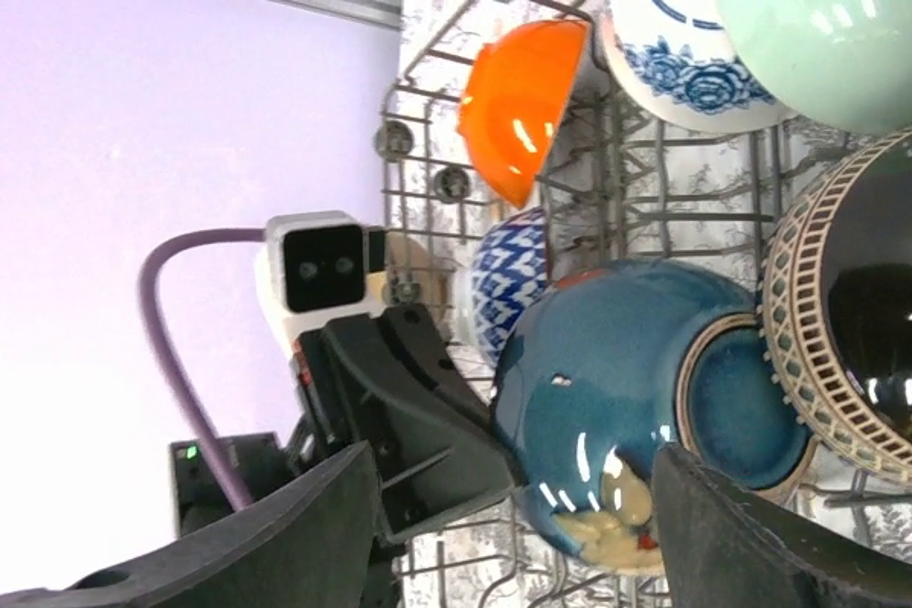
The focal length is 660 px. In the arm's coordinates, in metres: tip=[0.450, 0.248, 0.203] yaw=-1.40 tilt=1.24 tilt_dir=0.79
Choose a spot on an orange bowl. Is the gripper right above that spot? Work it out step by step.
Orange bowl: pixel (526, 64)
Going straight down, the gripper lands at: (806, 432)
Gap right in the image ≈ -0.186 m
Gap up in the image ≈ 0.192 m
Image right, in the arm's axes = (cos(yaw), sin(yaw)) = (cos(-1.40), sin(-1.40)) = (0.170, -0.985)
Image up, in the arm's axes = (-sin(yaw), cos(yaw)) = (0.985, 0.170)
Move = gap right × image right + gap up × image up = -0.186 × (0.170, -0.985) + 0.192 × (0.985, 0.170) = (0.158, 0.216) m
New position = tip + move = (0.450, 0.248) + (0.158, 0.216) = (0.608, 0.464) m
Distance to move = √(0.158² + 0.216²) = 0.268 m
Lined up (within 0.02 m)? 0.268 ≥ 0.02, so no
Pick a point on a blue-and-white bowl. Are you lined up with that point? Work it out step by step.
Blue-and-white bowl: pixel (679, 72)
Going straight down, the gripper lands at: (806, 432)
Gap right in the image ≈ -0.061 m
Gap up in the image ≈ 0.137 m
Image right, in the arm's axes = (cos(yaw), sin(yaw)) = (cos(-1.40), sin(-1.40)) = (0.170, -0.985)
Image up, in the arm's axes = (-sin(yaw), cos(yaw)) = (0.985, 0.170)
Move = gap right × image right + gap up × image up = -0.061 × (0.170, -0.985) + 0.137 × (0.985, 0.170) = (0.125, 0.083) m
New position = tip + move = (0.450, 0.248) + (0.125, 0.083) = (0.575, 0.331) m
Distance to move = √(0.125² + 0.083²) = 0.150 m
Lined up (within 0.02 m)? 0.150 ≥ 0.02, so no
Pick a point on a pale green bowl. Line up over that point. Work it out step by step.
Pale green bowl: pixel (876, 64)
Going straight down, the gripper lands at: (806, 432)
Gap right in the image ≈ 0.018 m
Gap up in the image ≈ 0.109 m
Image right, in the arm's axes = (cos(yaw), sin(yaw)) = (cos(-1.40), sin(-1.40)) = (0.170, -0.985)
Image up, in the arm's axes = (-sin(yaw), cos(yaw)) = (0.985, 0.170)
Move = gap right × image right + gap up × image up = 0.018 × (0.170, -0.985) + 0.109 × (0.985, 0.170) = (0.110, 0.001) m
New position = tip + move = (0.450, 0.248) + (0.110, 0.001) = (0.560, 0.249) m
Distance to move = √(0.110² + 0.001²) = 0.110 m
Lined up before moving (within 0.02 m)? 0.110 ≥ 0.02, so no
